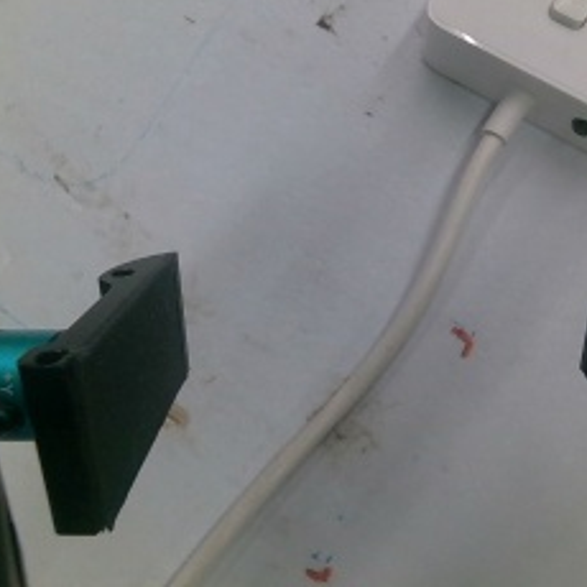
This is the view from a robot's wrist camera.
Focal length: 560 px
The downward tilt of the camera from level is 76°.
